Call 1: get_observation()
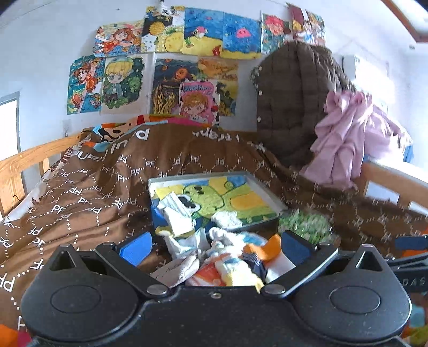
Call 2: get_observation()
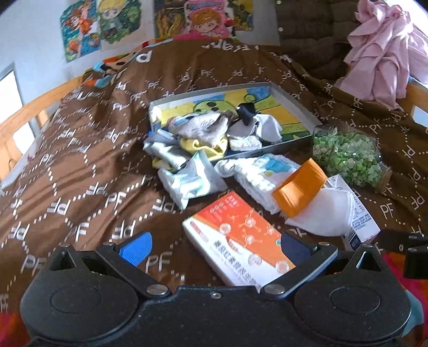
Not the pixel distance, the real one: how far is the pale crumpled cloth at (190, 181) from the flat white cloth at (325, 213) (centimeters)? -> Just about 20.1 cm.
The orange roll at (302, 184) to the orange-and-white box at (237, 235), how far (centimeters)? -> It's about 12.7 cm.
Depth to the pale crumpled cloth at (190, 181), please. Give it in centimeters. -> The depth is 30.4 cm.
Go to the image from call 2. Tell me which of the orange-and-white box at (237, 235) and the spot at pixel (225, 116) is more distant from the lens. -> That's the spot at pixel (225, 116).
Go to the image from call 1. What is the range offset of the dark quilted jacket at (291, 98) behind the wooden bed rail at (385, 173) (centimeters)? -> 35.7 cm farther.
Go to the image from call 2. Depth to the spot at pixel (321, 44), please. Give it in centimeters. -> It's about 54.3 cm away.
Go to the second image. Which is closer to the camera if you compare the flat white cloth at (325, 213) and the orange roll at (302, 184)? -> I'd say the flat white cloth.
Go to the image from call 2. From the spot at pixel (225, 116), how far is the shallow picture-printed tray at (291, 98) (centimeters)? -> My estimate is 22.6 cm.
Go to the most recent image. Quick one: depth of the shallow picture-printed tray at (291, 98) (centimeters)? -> Close to 47.9 cm.
